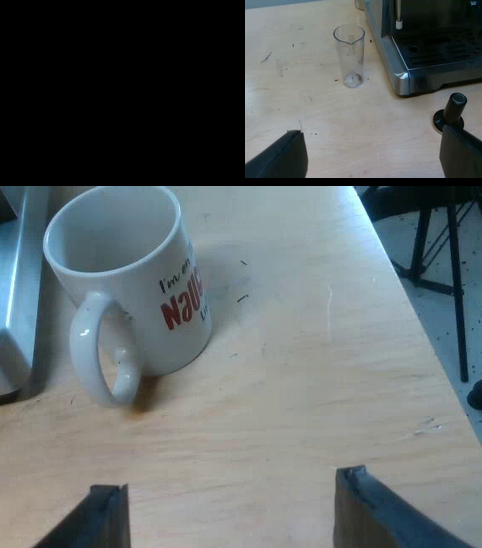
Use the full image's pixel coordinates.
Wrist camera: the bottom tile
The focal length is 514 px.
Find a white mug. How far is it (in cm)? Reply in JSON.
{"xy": [131, 288], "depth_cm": 28.4}
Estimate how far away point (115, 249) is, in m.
0.346
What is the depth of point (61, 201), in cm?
48.9
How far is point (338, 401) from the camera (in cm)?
31.7
